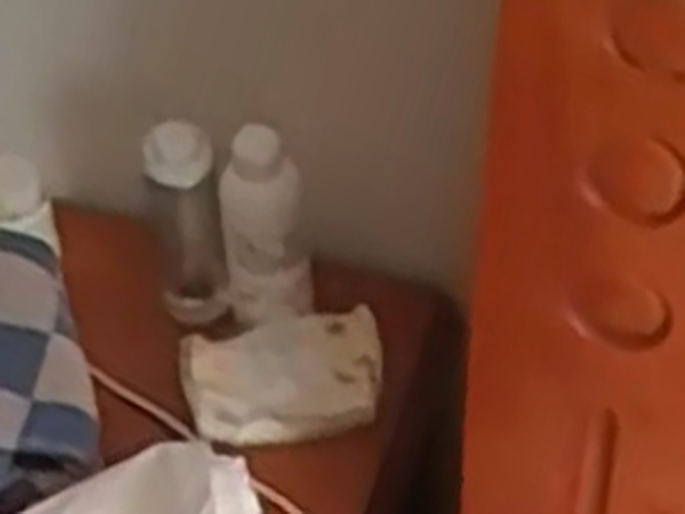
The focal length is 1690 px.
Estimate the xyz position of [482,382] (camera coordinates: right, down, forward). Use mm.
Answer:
(62, 55, 753)

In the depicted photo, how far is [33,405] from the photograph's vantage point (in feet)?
3.028

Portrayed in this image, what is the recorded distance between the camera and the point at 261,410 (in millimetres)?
940

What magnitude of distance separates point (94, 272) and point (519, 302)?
0.374 meters

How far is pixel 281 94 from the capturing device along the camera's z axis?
109.0 cm

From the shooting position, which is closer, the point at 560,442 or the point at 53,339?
the point at 560,442

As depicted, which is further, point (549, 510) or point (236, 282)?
point (236, 282)

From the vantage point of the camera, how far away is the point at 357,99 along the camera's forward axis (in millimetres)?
1049

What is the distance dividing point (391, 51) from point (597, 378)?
0.341 meters

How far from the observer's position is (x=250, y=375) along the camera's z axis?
37.13 inches

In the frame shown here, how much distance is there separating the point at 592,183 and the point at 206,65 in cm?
50.9

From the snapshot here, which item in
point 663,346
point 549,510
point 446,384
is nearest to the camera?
point 663,346

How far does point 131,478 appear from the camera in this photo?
0.897 metres

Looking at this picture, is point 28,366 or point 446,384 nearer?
point 28,366

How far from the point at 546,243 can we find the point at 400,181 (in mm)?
380

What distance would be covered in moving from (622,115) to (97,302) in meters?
0.453

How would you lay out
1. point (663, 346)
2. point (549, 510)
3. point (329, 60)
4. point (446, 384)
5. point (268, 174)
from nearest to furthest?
point (663, 346) < point (549, 510) < point (268, 174) < point (329, 60) < point (446, 384)

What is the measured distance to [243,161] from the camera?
916mm

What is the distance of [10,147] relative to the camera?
1.030 meters

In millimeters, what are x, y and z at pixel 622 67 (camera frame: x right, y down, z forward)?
(102, -69, 622)

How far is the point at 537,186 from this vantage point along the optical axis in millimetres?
677

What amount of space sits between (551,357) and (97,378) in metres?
0.354

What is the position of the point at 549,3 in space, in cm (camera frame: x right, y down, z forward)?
(7.7, -9.5, 63.5)
